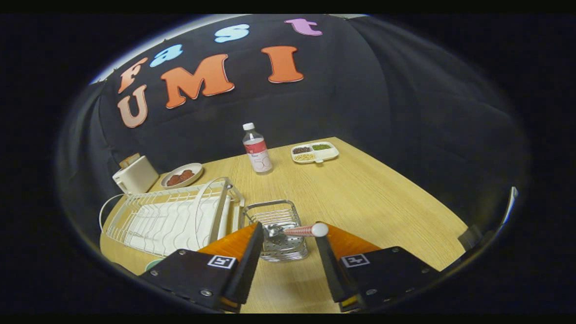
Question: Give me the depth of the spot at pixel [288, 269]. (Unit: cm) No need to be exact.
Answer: 20 cm.

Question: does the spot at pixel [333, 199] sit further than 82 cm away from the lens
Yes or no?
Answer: No.

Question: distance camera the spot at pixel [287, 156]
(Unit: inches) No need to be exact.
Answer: Maybe 23 in.

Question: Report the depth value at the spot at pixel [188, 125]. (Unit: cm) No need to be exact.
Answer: About 63 cm.

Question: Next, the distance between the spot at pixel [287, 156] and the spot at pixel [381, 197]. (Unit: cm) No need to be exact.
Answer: About 37 cm apart.

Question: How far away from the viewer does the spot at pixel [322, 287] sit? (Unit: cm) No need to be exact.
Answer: The camera is 16 cm from the spot at pixel [322, 287].

